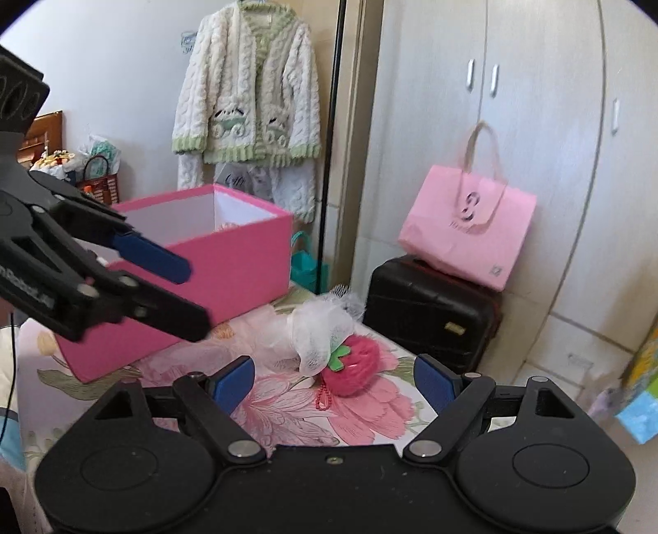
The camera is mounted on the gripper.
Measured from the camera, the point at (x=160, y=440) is 0.053m away.
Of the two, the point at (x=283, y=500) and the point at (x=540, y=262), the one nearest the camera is the point at (x=283, y=500).
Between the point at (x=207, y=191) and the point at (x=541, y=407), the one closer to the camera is the point at (x=541, y=407).
